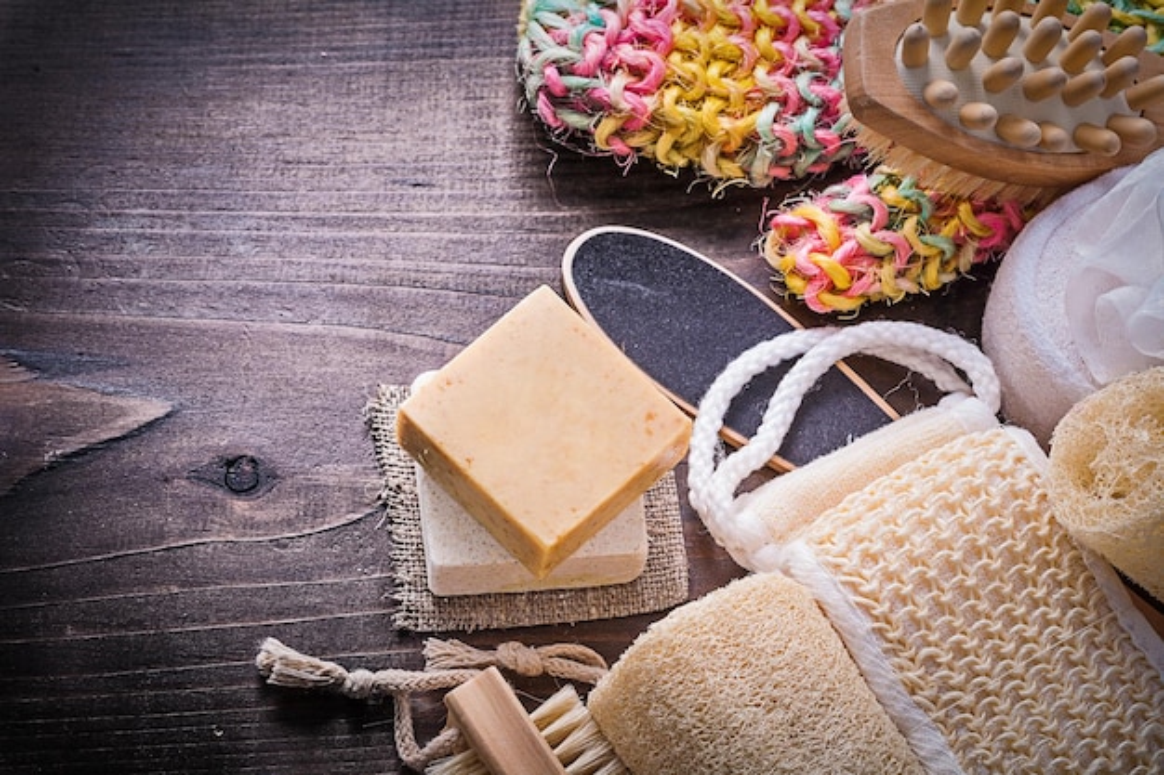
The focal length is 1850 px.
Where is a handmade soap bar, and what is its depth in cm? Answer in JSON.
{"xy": [542, 432], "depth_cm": 55.3}
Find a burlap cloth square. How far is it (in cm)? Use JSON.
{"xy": [512, 604], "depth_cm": 58.8}
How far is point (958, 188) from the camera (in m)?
0.612
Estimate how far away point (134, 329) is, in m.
0.611
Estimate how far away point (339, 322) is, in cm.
61.7
